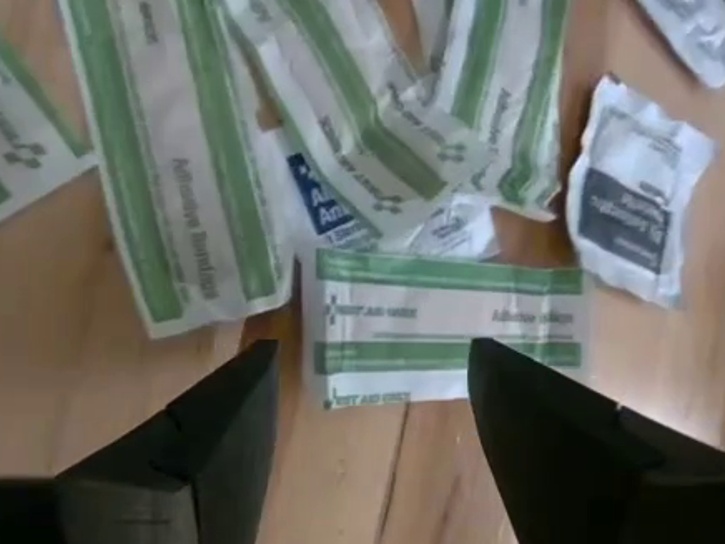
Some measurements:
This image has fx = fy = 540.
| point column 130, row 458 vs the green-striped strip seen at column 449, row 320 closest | point column 130, row 458 |
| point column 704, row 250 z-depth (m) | 0.18 |
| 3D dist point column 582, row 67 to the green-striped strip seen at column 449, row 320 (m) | 0.08 |
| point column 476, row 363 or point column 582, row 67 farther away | point column 582, row 67 |
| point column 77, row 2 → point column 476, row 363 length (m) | 0.10 |
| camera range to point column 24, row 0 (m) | 0.09 |
